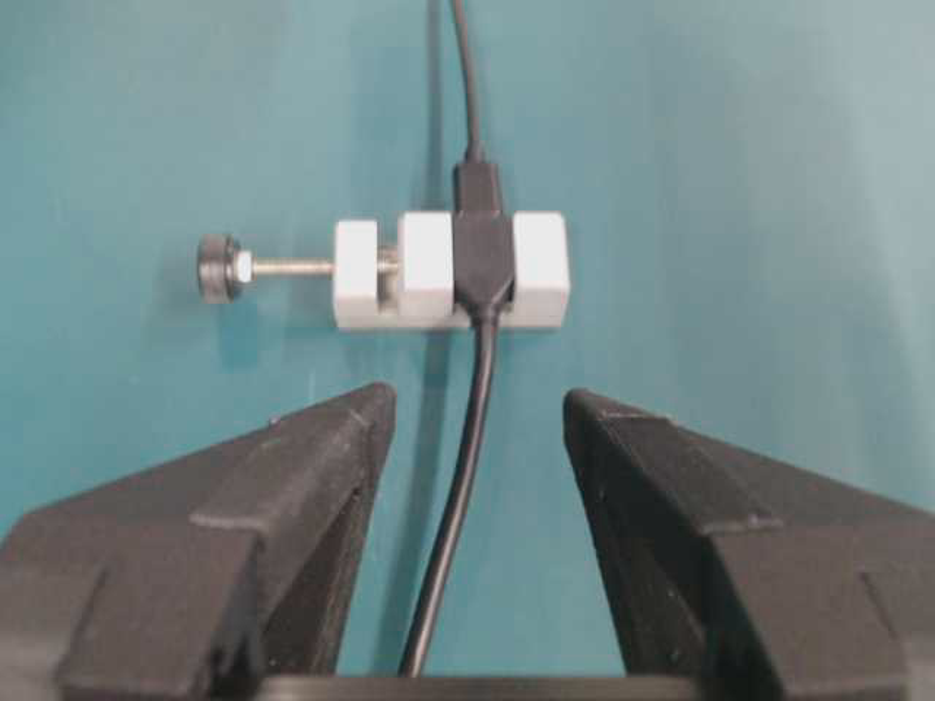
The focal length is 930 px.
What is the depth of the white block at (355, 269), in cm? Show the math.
Physical size ≈ 2.8 cm
Edge pixels: (355, 221), (355, 326)
Size in pixels = 326 − 221 = 105 px
Distance = focal length × physical size ÷ size in pixels = 930 × 2.8 ÷ 105 = 24.8 cm
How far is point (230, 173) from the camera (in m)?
0.283
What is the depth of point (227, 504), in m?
0.086
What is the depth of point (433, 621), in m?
0.218
